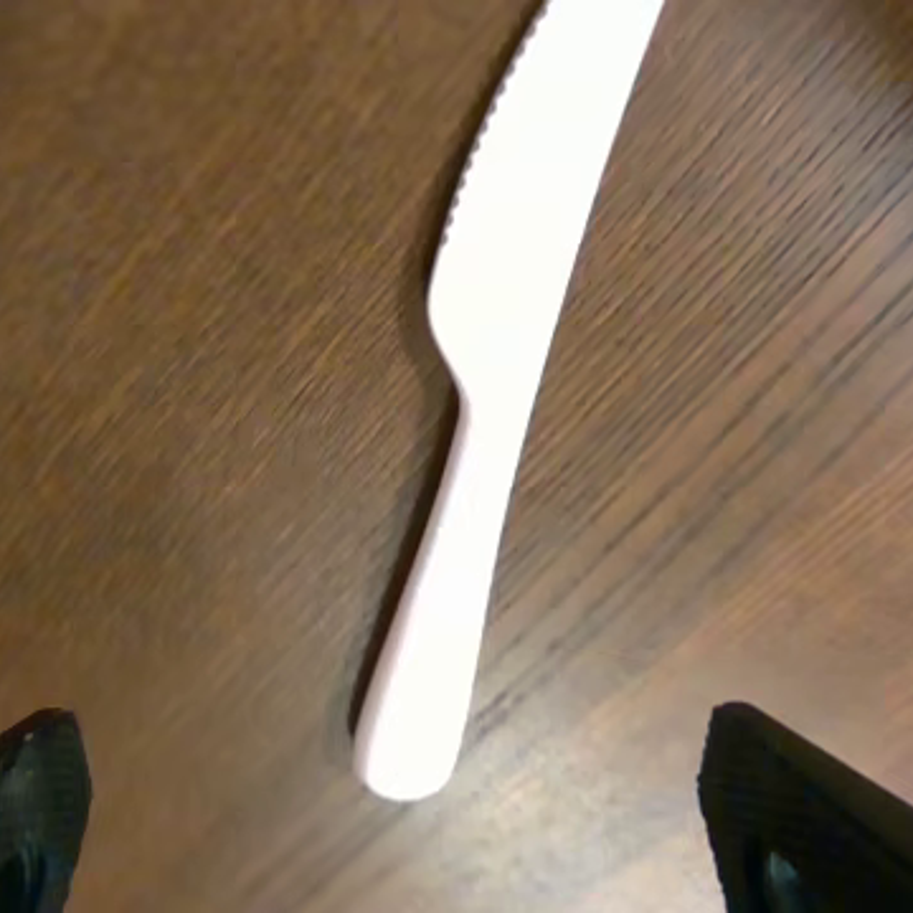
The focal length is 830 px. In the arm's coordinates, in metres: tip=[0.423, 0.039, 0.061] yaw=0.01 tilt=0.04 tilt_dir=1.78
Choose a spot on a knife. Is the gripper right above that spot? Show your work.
Knife: pixel (531, 178)
Going straight down, the gripper lands at: (399, 491)
Gap right in the image: about 0.021 m
Gap up in the image: about 0.057 m
Image right, in the arm's axes = (cos(yaw), sin(yaw)) = (cos(0.01), sin(0.01)) = (1.000, 0.010)
Image up, in the arm's axes = (-sin(yaw), cos(yaw)) = (-0.010, 1.000)
Move = gap right * image right + gap up * image up = 0.021 * (1.000, 0.010) + 0.057 * (-0.010, 1.000) = (0.020, 0.057) m
New position = tip + move = (0.423, 0.039) + (0.020, 0.057) = (0.443, 0.096) m
Length of the move = sqrt(0.020^2 + 0.057^2) = 0.060 m
Lined up (within 0.02 m)? 0.060 >= 0.02, so no
